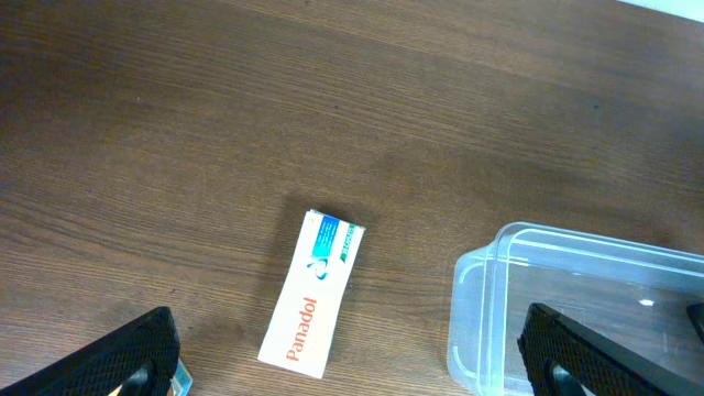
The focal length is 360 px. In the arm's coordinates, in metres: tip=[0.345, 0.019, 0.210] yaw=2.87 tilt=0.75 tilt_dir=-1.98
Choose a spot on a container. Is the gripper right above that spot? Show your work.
Container: at (622, 285)
Going straight down, the gripper lands at: (319, 311)
Error right in the image ≈ 0.300 m
Error up in the image ≈ 0.026 m
Image right, in the arm's axes = (cos(yaw), sin(yaw)) = (cos(2.87), sin(2.87)) = (-0.963, 0.268)
Image up, in the arm's axes = (-sin(yaw), cos(yaw)) = (-0.268, -0.963)
Move = error right × image right + error up × image up = 0.300 × (-0.963, 0.268) + 0.026 × (-0.268, -0.963) = (-0.296, 0.055) m
Target = tip + move = (0.345, 0.019) + (-0.296, 0.055) = (0.049, 0.074) m
Length of the move = √((-0.296)² + 0.055²) = 0.301 m
Lined up (within 0.02 m)? 0.301 ≥ 0.02, so no
